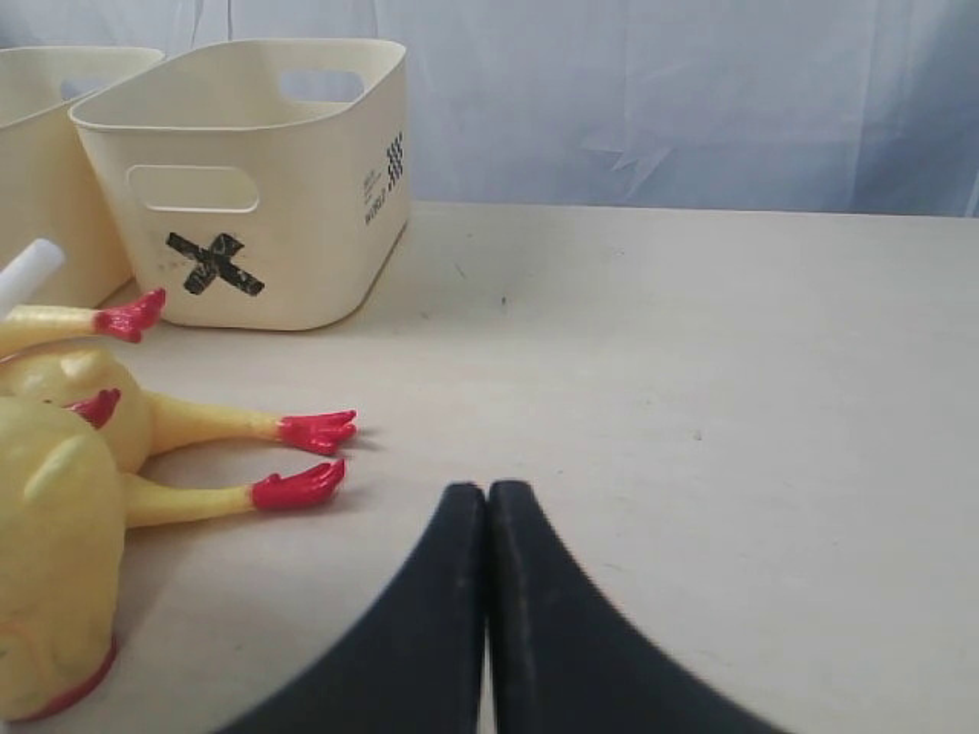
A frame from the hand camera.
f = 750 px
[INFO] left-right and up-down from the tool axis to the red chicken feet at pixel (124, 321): Left by 154 mm, down by 37 mm
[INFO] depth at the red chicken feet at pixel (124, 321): 329 mm
